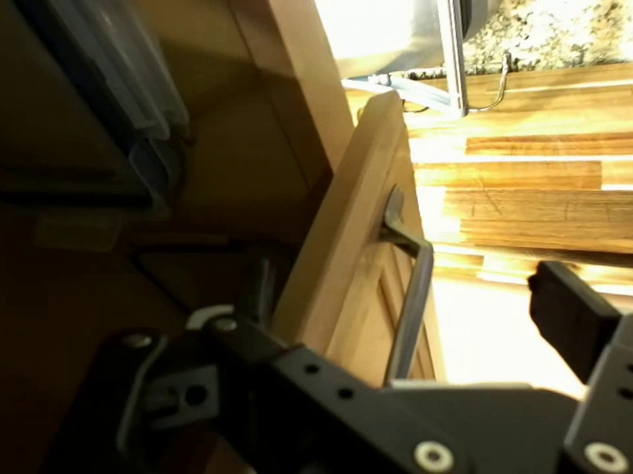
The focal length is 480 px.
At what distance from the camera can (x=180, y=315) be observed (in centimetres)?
46.2

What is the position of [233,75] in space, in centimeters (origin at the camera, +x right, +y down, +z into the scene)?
(-3.9, -7.5, 22.5)

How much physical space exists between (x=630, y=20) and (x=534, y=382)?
478mm

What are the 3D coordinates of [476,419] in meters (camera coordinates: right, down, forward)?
(0.029, 0.033, 0.087)

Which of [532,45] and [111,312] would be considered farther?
[532,45]

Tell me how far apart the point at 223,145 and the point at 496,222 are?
1.239 ft

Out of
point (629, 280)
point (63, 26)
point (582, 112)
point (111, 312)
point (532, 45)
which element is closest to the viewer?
point (63, 26)

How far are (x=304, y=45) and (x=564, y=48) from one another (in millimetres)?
605

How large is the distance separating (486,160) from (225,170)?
42.6cm

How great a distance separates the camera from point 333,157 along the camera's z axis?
0.25 m

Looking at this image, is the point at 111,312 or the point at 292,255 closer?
the point at 292,255

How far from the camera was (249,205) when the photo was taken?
0.30m

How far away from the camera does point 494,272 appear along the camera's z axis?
59.5 cm

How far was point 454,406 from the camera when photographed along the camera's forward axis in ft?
0.30

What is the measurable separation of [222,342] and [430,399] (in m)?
0.05

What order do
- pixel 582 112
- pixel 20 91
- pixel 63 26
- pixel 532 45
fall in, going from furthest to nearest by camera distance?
pixel 532 45, pixel 582 112, pixel 20 91, pixel 63 26

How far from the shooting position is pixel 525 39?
687 millimetres

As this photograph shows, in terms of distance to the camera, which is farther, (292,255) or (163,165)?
(292,255)

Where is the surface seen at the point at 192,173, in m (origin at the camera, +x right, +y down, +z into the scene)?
(-0.075, -0.038, 0.290)

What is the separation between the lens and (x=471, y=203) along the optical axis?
573mm

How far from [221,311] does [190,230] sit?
9.08 inches

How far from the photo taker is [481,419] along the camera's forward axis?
3.43 inches

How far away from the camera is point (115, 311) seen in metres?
0.46
